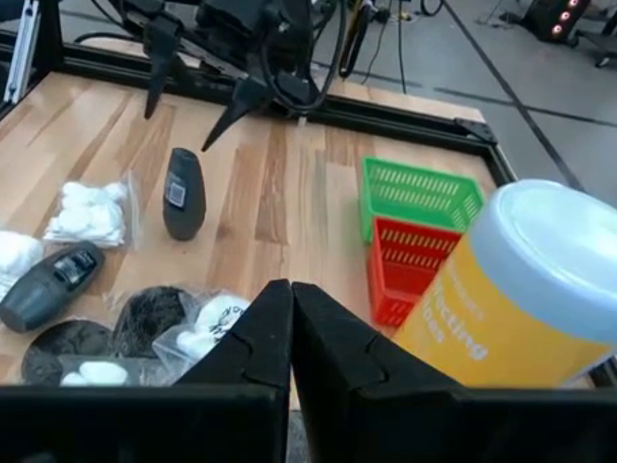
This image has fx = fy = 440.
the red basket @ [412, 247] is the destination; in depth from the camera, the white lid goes farther
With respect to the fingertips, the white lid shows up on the right side of the frame.
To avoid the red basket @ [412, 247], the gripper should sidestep left.
